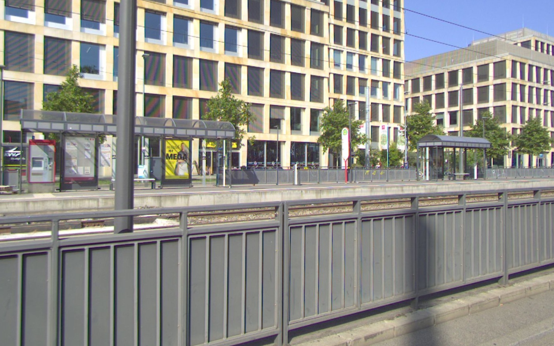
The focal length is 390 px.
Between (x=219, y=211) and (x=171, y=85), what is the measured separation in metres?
26.8

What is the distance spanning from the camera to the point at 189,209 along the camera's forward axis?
41.1 feet

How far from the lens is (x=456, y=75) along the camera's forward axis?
7663 centimetres

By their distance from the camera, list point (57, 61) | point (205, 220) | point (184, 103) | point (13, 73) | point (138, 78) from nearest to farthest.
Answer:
point (205, 220), point (13, 73), point (57, 61), point (138, 78), point (184, 103)

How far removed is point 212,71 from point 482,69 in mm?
55660

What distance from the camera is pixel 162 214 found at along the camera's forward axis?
421 inches

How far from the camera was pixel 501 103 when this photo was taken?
70736 millimetres

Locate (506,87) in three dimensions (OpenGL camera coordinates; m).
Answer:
(38.62, 14.08, -69.89)

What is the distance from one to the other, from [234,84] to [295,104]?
812 centimetres

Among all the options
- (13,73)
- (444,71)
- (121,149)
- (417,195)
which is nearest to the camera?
(121,149)

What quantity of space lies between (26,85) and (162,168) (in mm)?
19936

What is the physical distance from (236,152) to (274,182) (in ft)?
72.4

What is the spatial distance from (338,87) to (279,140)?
77.5 feet

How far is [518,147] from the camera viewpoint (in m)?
61.2

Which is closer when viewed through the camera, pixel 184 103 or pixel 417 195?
pixel 417 195

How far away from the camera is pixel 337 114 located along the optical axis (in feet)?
124

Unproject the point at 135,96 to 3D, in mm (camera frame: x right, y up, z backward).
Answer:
(-12655, 6568, -33989)

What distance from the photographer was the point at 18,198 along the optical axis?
418 inches

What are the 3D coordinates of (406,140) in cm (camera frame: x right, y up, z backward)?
(1500, 372, -4736)

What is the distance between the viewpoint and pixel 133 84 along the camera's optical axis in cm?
3370

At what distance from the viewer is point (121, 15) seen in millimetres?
2257

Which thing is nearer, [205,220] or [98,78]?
[205,220]

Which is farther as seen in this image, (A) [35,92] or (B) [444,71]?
(B) [444,71]
